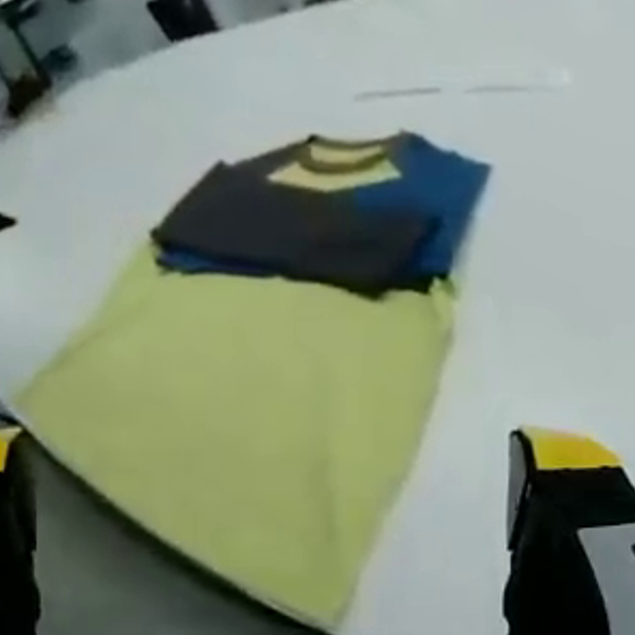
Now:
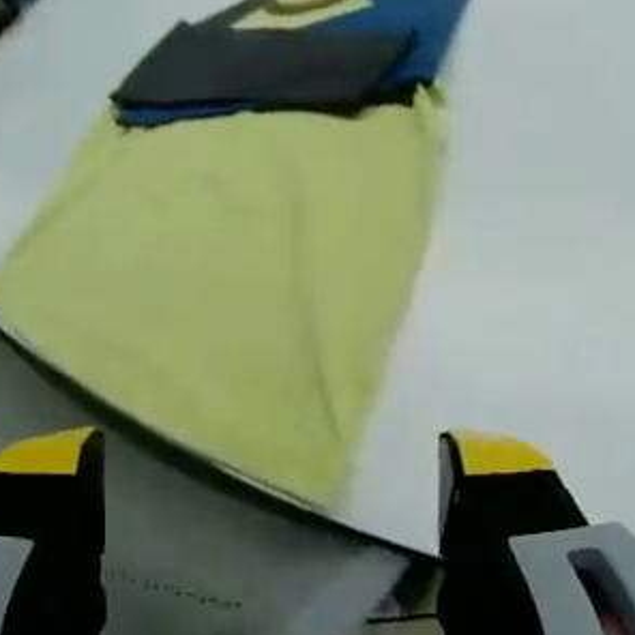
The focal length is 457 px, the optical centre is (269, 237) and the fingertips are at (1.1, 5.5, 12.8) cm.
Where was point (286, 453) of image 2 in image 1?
[298, 583]
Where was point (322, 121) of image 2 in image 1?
[347, 298]
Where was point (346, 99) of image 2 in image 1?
[371, 282]
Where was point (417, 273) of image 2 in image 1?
[418, 450]
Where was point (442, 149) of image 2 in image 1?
[451, 337]
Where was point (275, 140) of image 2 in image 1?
[303, 311]
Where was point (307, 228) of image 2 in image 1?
[329, 402]
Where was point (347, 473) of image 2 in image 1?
[349, 600]
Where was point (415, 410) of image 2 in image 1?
[406, 557]
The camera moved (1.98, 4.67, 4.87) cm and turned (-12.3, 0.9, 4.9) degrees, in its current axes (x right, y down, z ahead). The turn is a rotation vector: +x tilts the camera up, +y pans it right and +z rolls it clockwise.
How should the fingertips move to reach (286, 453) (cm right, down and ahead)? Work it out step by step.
Same point in image 1: (298, 583)
Lens distortion: too large to triangulate
Estimated depth ≈ 18.5 cm
Right of the camera ≈ 0.8 cm
Down from the camera ≈ 9.5 cm
Offset = (right, down, depth) − fingertips = (0.8, 9.5, 18.5) − (1.1, 5.5, 12.8) = (-0.3, 4.0, 5.7) cm
Between the fingers? no
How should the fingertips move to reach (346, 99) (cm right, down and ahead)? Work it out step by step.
Same point in image 1: (371, 282)
Lens distortion: too large to triangulate
Estimated depth ≈ 29.4 cm
Right of the camera ≈ 5.2 cm
Down from the camera ≈ -9.3 cm
Offset = (right, down, depth) − fingertips = (5.2, -9.3, 29.4) − (1.1, 5.5, 12.8) = (4.1, -14.8, 16.6) cm
Between the fingers? no
